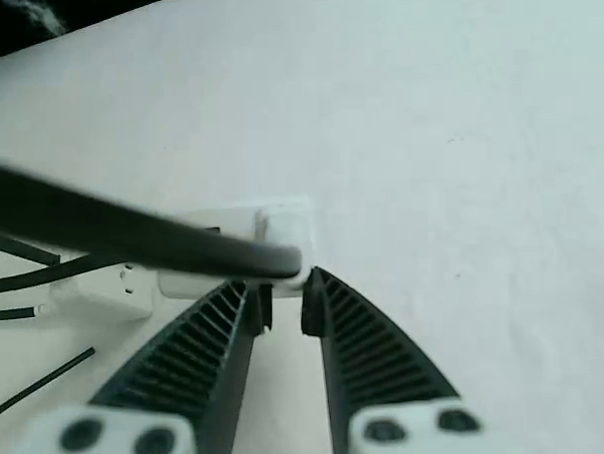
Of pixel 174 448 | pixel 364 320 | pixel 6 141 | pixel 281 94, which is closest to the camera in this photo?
pixel 174 448

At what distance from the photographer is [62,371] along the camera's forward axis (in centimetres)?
22.4

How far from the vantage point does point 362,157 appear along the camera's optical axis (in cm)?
22.9

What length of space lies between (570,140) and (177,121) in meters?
0.206

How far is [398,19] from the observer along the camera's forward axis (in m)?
0.254

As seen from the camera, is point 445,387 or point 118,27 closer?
point 445,387

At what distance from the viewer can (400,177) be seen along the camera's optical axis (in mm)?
220

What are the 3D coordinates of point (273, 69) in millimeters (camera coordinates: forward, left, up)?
(264, 17, 92)

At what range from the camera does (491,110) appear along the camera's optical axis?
220mm

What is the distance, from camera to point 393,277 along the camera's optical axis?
203mm

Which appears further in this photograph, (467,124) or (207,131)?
(207,131)

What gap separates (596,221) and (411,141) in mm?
86

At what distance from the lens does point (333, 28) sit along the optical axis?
26.3 centimetres

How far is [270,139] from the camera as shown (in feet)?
0.810

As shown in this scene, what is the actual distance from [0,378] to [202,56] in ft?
0.704

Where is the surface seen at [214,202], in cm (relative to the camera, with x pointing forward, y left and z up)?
(24.2, 4.7, 1.3)

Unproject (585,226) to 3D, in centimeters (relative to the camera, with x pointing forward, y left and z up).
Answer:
(19.1, -11.8, 0.0)

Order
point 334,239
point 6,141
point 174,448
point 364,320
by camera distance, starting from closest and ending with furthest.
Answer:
1. point 174,448
2. point 364,320
3. point 334,239
4. point 6,141

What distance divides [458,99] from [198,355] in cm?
18.8

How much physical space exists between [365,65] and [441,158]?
71 millimetres

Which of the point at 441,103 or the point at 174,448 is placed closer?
the point at 174,448

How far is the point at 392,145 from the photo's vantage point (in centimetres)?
22.7

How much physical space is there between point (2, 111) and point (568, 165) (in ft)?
1.144
